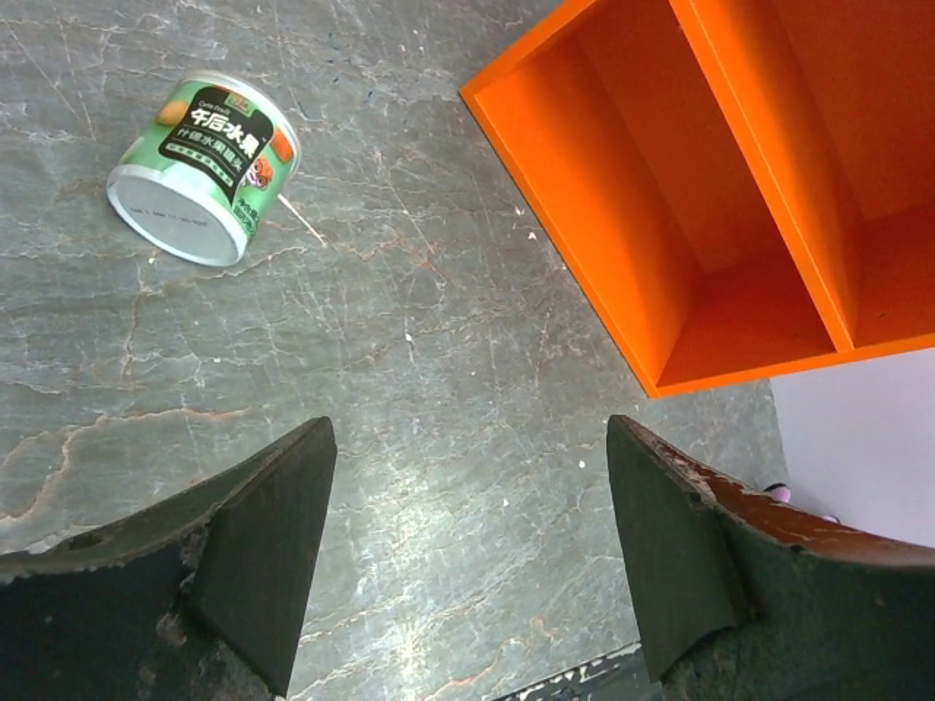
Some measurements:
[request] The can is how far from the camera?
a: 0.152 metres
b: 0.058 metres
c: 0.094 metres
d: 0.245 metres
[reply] d: 0.245 metres
